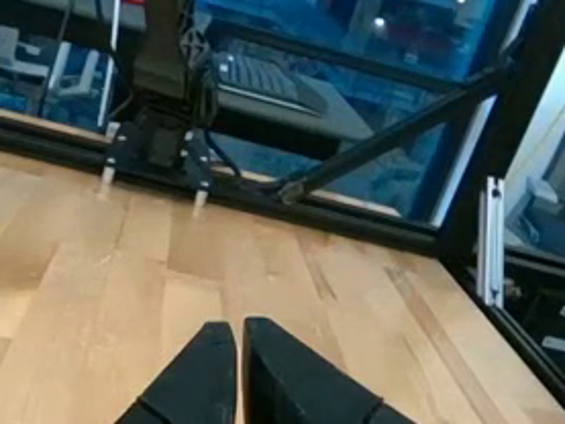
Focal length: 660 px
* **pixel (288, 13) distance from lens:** 363.8 centimeters
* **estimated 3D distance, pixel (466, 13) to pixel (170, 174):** 335.1 centimeters
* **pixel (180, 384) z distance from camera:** 7.7 centimeters
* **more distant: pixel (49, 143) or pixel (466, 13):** Pixel (466, 13)
